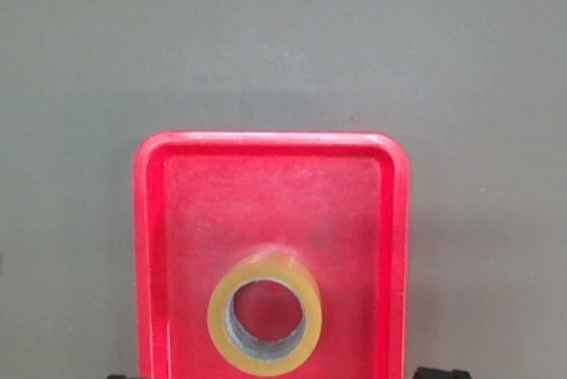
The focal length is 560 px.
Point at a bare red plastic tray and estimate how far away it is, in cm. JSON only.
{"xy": [222, 198], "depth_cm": 56.5}
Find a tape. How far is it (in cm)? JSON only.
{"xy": [256, 356], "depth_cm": 54.2}
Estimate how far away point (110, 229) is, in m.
0.570
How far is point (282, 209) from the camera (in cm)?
56.7
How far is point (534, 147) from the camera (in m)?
0.559
